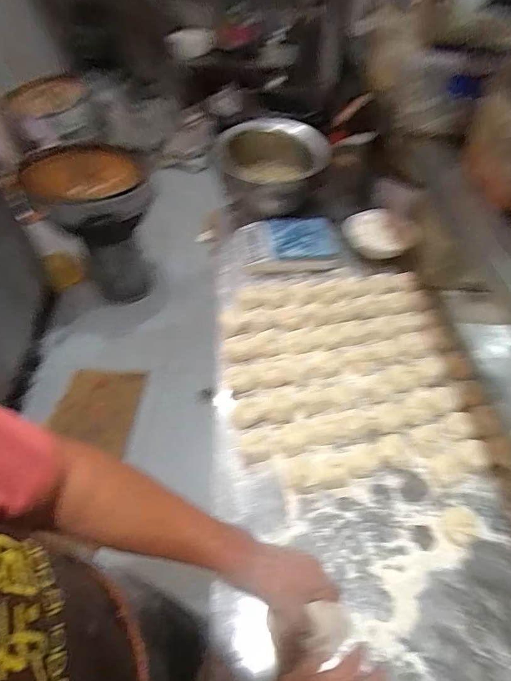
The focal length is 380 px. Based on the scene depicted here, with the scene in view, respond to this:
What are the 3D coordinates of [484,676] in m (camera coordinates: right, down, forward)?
(0.274, 0.405, 0.376)

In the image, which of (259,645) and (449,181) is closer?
(259,645)

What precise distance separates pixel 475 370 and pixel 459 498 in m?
0.252

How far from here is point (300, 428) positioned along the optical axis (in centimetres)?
58.6

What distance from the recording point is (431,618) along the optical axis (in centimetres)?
41.9

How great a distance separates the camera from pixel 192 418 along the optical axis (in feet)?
4.827

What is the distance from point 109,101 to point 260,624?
2304 millimetres

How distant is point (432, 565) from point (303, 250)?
2.144 feet

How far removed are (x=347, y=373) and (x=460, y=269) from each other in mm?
367

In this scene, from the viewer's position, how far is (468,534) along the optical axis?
1.509 feet

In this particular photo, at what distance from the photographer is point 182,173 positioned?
2280 mm

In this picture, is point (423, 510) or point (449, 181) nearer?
point (423, 510)

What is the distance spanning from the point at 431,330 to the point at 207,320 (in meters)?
1.093

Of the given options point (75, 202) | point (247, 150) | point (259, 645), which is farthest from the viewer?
point (75, 202)

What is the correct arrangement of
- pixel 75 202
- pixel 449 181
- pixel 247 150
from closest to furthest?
1. pixel 449 181
2. pixel 247 150
3. pixel 75 202

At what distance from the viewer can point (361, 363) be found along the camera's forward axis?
0.688 metres

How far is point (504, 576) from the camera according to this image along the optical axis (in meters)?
0.444

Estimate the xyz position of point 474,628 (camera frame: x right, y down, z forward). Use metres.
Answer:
(0.279, 0.368, 0.409)

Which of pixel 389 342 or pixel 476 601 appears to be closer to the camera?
pixel 476 601

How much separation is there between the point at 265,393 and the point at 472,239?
0.525 m

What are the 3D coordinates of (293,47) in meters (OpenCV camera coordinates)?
(0.186, -1.235, 1.778)

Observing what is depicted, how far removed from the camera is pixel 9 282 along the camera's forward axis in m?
1.675

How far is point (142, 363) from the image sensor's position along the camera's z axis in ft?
5.372
